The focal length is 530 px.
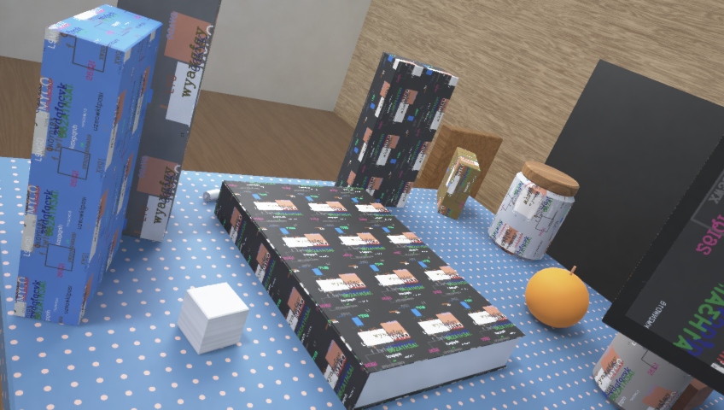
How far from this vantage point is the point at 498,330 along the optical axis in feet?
1.402

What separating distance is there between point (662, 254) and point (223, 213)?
0.356 m

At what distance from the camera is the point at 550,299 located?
0.515 metres

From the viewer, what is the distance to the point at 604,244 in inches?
33.75

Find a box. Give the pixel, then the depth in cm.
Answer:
[458,183], 69.9 cm

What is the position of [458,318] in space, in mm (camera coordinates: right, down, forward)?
(77, 90, 422)

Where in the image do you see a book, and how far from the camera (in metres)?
(363, 291), 0.408 metres

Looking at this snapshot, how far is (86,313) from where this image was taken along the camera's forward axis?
0.338 metres

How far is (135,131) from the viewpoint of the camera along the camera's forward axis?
345 mm

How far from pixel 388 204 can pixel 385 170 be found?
0.052 m

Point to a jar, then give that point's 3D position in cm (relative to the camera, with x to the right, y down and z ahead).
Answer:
[533,211], at (20.9, 0.8, 64.6)

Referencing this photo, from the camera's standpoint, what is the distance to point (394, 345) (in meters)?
0.361

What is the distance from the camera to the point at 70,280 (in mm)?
311

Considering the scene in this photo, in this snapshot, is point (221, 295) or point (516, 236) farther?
point (516, 236)

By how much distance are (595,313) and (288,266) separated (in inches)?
15.42

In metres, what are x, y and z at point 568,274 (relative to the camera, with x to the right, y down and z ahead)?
(0.206, 0.070, 0.528)

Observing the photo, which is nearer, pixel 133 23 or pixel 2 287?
pixel 133 23

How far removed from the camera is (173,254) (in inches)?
16.79

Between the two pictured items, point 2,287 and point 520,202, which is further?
point 520,202

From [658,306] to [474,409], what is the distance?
150 millimetres
